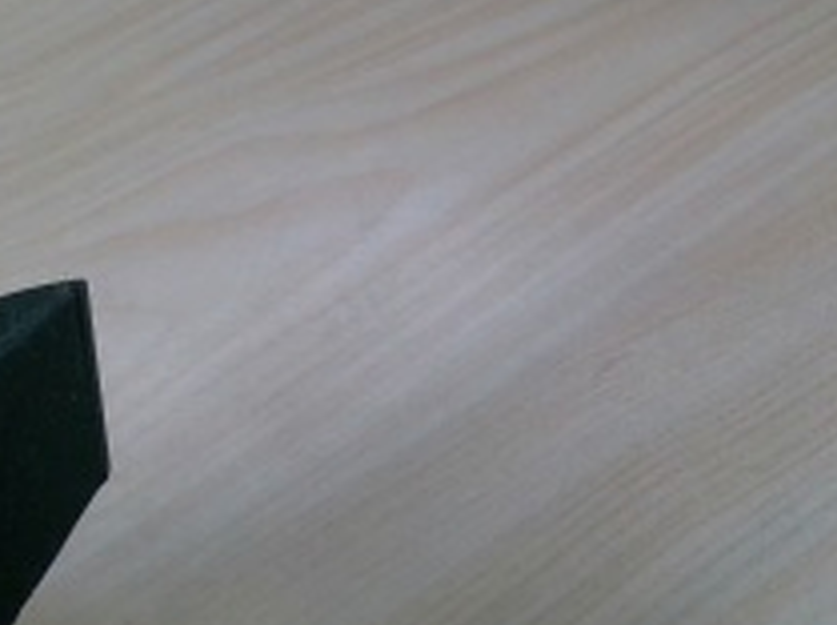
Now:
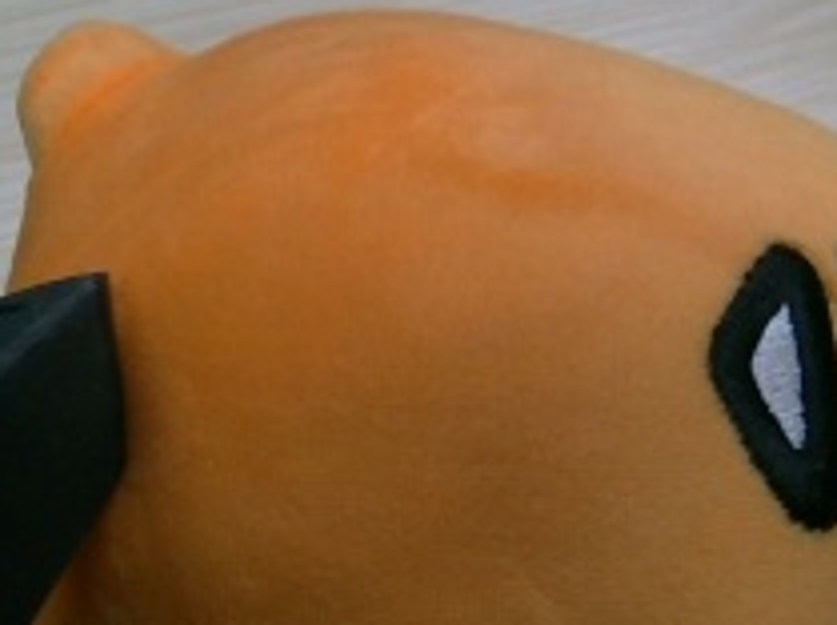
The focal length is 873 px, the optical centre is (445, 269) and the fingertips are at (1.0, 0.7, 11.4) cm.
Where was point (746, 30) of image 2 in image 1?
[104, 96]
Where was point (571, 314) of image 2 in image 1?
out of view
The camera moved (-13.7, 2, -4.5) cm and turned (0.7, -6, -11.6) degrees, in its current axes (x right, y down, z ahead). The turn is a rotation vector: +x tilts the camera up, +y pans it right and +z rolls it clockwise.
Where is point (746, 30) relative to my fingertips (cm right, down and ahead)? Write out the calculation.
In image 1: (104, 96)
Lens distortion: small
Corrected for the turn = (104, 96) rotated by (-0.7, 6, 11.6) degrees = (244, 59)
Shift in x = 244 - 746 = -502 px
Pixels from centre = 244 - 445 = -201 px
Depth = (focal length * move right - pixels from centre * move ahead) / shift = (873 * (-13.7) - (-201) * (-4.5)) / (-502) = (-11960.1 - 904.5) / (-502) = -12864.6 / (-502) = 25.6 cm
Right of the camera = (x - centre x) * depth / focal length = (746 - 445) * 25.6 / 873 = 8.8 cm
Down from the camera = (y - centre y) * depth / focal length = (30 - 269) * 25.6 / 873 = -7.0 cm
From the fingertips = (right, down, depth) - fingertips = (8.8, -7.0, 25.6) - (1.0, 0.7, 11.4) = (7.8, -7.7, 14.2) cm
Between the fingers? no
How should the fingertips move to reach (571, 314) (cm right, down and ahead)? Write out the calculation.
In image 1: out of view, so can't triangulate
Estimated depth ~ 9.0 cm
Right of the camera = (x - centre x) * depth / focal length = (571 - 445) * 9.0 / 873 = 1.3 cm
Down from the camera = (y - centre y) * depth / focal length = (314 - 269) * 9.0 / 873 = 0.5 cm
From the fingertips = (right, down, depth) - fingertips = (1.3, 0.5, 9.0) - (1.0, 0.7, 11.4) = (0.3, -0.2, -2.4) cm
Between the fingers? yes
